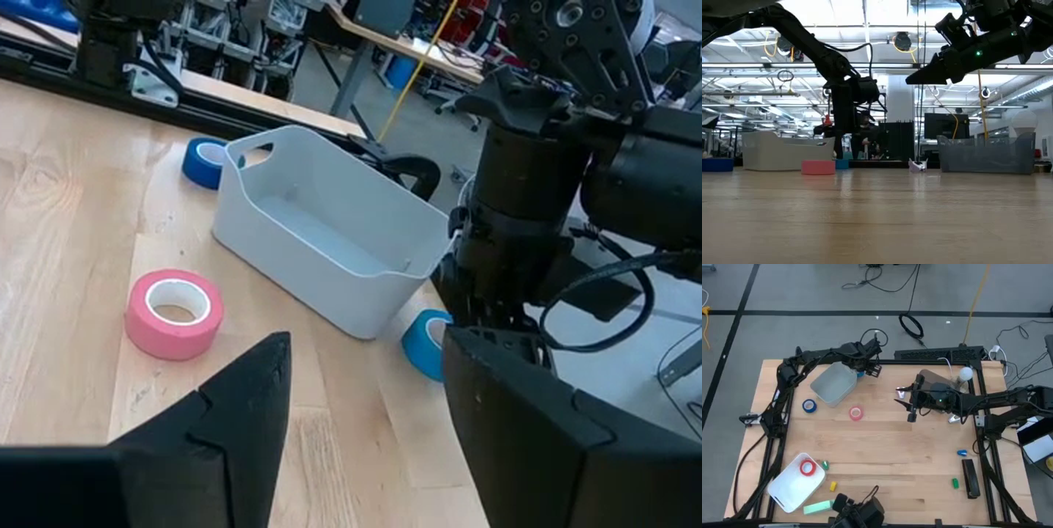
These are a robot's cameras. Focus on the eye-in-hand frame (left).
In terms of distance to the camera, which is greater: the spot at pixel x=243, y=267 or the grey bin near x=333, y=235?
The grey bin near x=333, y=235.
Which is nearer to the camera, would you say: the spot at pixel x=496, y=85 or the spot at pixel x=203, y=169?
The spot at pixel x=496, y=85.
what depth is the spot at pixel x=145, y=226 at
[m]
0.386 m.
Which is closest to the camera between the spot at pixel x=147, y=170 and the spot at pixel x=388, y=312?
The spot at pixel x=388, y=312.
How far is the spot at pixel x=342, y=294 from where the picture was taken in m?
0.373 m.
